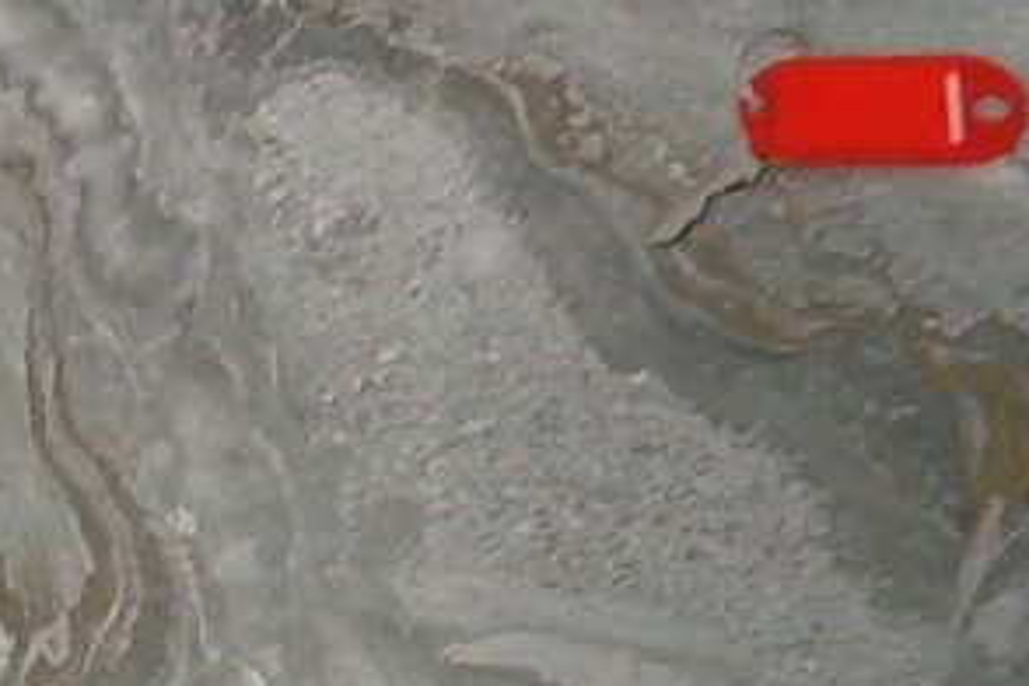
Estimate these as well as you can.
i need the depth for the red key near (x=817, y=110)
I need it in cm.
24.4
